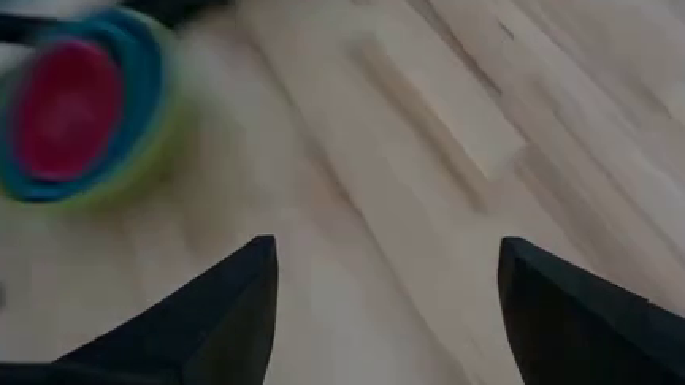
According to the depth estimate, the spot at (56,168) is forty-one centimetres from the camera.
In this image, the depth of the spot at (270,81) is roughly forty-seven centimetres.
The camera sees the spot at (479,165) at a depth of thirty-nine centimetres.
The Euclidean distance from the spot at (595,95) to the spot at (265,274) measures thirty-seven centimetres.
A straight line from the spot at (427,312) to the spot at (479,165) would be twelve centimetres long.
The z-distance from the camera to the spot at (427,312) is thirty-six centimetres.
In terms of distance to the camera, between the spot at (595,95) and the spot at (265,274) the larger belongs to the spot at (595,95).
